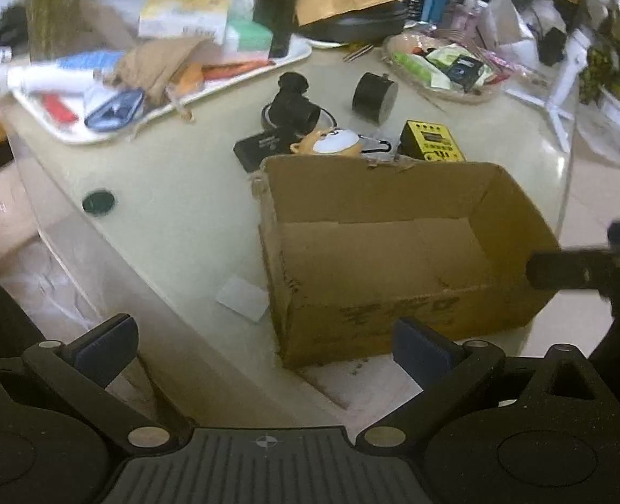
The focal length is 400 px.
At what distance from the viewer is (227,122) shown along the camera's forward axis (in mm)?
438

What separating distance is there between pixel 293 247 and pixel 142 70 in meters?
0.252

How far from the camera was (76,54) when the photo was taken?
17.05 inches

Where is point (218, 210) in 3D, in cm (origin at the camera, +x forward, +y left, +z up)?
(34.9, 8.1, 3.7)

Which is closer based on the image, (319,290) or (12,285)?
(319,290)

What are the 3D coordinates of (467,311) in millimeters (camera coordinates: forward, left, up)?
(259, -109, -42)

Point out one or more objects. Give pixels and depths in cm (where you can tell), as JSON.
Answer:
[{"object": "bear-shaped case", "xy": [330, 141], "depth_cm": 37.2}, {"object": "black cylinder", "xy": [374, 98], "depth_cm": 45.4}, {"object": "flat black box", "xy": [260, 148]}]

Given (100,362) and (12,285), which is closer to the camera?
(100,362)

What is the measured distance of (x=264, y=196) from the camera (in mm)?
267

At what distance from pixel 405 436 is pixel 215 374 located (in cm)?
24.2

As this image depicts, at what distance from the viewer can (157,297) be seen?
28.7cm

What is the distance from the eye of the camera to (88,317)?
666mm

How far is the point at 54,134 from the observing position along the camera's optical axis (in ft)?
1.125

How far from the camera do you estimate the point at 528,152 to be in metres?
0.546

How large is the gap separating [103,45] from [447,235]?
0.523 metres

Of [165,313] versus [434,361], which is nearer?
[434,361]

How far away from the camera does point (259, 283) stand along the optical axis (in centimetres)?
30.7

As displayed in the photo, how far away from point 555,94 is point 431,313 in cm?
62.2
